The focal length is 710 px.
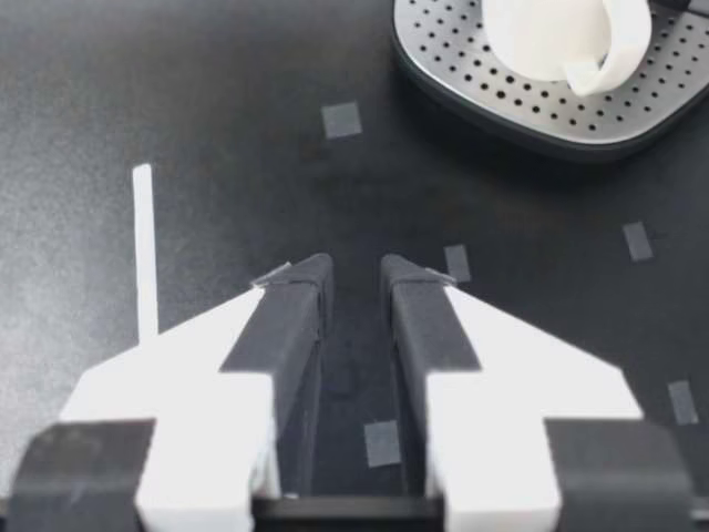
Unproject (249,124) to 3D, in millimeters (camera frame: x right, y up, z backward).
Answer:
(-54, 80, -374)

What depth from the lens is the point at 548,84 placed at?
1.110 ft

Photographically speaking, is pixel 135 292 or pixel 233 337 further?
pixel 135 292

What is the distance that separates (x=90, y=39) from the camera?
0.394 m

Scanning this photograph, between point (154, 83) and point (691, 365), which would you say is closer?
point (691, 365)

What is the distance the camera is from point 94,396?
0.068 meters

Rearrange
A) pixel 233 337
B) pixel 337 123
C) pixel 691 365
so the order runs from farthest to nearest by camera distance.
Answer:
pixel 337 123 → pixel 691 365 → pixel 233 337

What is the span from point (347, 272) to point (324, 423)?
74 mm

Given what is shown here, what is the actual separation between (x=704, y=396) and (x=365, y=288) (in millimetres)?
165

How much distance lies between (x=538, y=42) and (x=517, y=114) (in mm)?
34

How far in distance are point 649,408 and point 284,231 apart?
193mm

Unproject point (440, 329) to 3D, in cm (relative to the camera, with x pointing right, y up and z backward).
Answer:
(1.0, -0.6, -8.2)

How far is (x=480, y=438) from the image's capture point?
0.060 m

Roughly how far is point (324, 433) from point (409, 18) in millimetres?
206

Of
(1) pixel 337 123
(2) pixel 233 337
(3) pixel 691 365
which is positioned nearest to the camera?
(2) pixel 233 337

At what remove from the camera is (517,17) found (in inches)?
12.89

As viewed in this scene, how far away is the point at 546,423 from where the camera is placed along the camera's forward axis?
62 millimetres

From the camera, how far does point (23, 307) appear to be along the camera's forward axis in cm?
34.8

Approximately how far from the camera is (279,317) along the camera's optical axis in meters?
0.087

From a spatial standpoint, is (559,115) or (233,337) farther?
(559,115)

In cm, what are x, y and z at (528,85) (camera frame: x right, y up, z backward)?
(8.6, 9.2, -34.1)

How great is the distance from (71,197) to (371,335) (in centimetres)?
17.1

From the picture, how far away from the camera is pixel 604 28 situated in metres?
0.311
